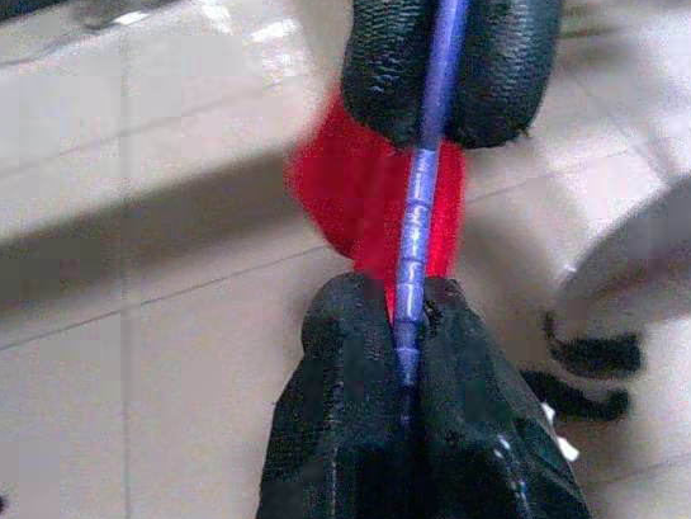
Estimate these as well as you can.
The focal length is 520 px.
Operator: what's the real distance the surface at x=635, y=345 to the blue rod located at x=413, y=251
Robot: 50.4 cm
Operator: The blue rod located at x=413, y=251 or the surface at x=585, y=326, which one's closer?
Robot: the blue rod located at x=413, y=251
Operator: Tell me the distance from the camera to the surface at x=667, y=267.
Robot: 35.9 cm
